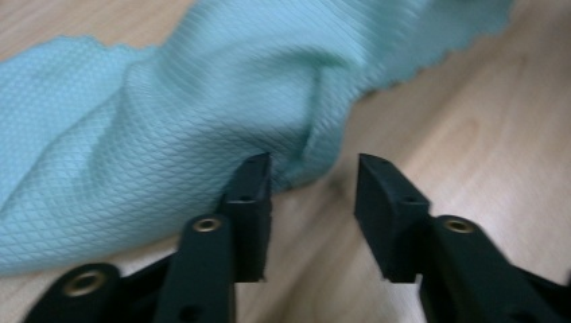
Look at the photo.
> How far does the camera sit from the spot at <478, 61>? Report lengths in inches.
5.5 in
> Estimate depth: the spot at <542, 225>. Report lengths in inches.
4.3 in
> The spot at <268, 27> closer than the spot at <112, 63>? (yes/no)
Yes
